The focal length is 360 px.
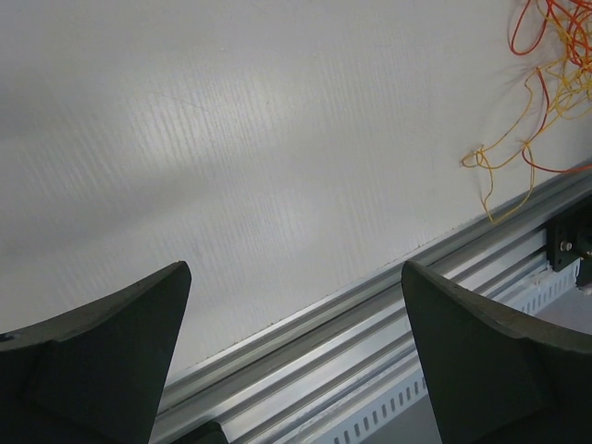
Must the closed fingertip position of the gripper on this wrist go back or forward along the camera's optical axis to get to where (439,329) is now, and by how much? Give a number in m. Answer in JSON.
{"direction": "back", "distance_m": 0.039}

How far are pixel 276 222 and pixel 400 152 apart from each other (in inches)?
4.67

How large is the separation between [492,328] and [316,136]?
19.4 cm

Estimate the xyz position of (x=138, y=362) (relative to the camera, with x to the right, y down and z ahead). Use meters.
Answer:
(-0.046, 0.039, 0.103)

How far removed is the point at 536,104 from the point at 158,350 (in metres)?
0.406

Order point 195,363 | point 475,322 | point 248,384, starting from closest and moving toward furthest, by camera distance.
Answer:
point 475,322 < point 195,363 < point 248,384

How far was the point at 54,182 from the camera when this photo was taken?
0.611ft

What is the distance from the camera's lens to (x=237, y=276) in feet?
0.814

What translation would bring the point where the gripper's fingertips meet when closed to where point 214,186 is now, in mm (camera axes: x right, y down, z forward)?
(-51, -43, 77)

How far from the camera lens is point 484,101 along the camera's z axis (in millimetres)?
323

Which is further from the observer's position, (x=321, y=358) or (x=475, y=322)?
(x=321, y=358)

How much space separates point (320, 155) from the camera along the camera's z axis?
25.7 cm

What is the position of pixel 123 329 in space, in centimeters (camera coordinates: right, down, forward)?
(-4.6, 2.7, 9.5)

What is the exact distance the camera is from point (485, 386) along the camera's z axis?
8.4cm

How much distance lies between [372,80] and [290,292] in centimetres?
16.7

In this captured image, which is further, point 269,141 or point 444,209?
point 444,209

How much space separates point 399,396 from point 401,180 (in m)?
0.218

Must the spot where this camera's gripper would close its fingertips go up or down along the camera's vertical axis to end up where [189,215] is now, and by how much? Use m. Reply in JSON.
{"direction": "up", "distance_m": 0.025}

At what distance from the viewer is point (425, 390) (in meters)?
0.381

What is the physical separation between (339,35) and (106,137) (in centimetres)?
16.2

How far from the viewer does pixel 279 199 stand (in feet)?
0.821

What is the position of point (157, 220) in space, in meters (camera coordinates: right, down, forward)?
(-0.083, -0.004, 0.215)

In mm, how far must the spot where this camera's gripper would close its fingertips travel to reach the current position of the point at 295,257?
118

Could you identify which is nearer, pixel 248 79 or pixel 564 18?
pixel 248 79

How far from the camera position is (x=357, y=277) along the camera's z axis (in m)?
0.301

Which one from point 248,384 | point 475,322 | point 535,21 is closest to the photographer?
point 475,322

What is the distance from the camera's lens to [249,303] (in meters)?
0.258
